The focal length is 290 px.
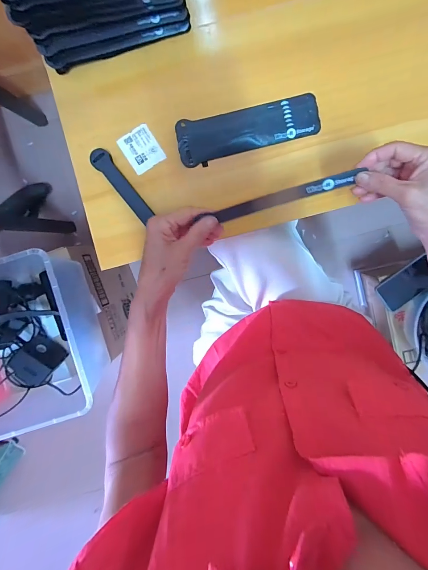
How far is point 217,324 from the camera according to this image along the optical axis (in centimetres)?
53.1

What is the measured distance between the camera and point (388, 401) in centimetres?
25.1

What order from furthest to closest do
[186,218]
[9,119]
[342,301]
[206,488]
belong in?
[9,119], [342,301], [186,218], [206,488]

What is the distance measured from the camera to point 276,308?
1.417ft

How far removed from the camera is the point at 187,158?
38.7 centimetres

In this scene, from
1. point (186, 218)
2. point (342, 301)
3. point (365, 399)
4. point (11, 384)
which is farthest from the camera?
point (11, 384)

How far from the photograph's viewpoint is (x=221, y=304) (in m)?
0.524

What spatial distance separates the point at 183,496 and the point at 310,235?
795mm

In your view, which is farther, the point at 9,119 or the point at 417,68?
the point at 9,119

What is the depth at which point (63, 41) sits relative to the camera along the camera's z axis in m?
0.356

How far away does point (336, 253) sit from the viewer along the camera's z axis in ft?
2.889

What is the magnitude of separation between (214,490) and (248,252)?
11.20 inches

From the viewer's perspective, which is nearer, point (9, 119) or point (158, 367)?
point (158, 367)

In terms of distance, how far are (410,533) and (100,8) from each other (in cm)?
56.8

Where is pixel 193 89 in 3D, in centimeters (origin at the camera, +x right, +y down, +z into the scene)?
(-2.7, -28.5, 37.8)

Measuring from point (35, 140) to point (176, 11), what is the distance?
0.779 meters

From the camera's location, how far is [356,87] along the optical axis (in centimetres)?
38.4

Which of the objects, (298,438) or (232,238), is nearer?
(298,438)

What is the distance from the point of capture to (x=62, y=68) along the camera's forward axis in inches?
15.13

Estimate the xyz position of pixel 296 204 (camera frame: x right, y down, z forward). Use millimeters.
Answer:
(131, -131, 419)

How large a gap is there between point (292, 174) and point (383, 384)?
0.952ft

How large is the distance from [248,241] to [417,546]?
0.332 metres

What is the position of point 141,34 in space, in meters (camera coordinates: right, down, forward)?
(-0.099, -0.352, 0.362)
